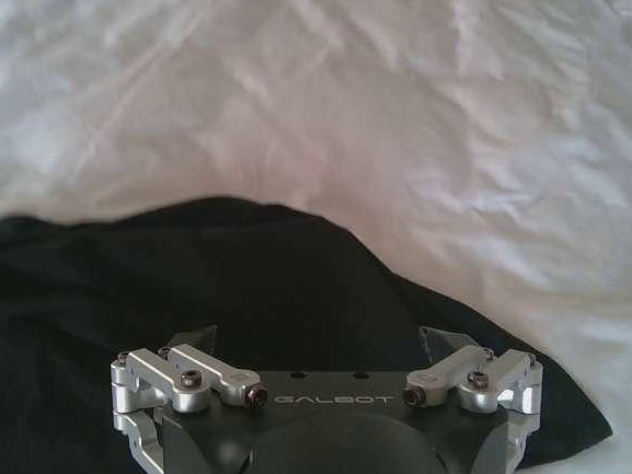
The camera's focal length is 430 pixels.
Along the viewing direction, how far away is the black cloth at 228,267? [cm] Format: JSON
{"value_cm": 30.2}
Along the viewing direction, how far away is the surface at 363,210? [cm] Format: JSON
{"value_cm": 40.7}
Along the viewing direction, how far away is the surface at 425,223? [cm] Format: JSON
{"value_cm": 40.4}
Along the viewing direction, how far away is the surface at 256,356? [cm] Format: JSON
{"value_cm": 27.6}
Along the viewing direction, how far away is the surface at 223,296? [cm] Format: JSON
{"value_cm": 29.1}
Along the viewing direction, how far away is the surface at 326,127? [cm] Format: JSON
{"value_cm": 46.9}
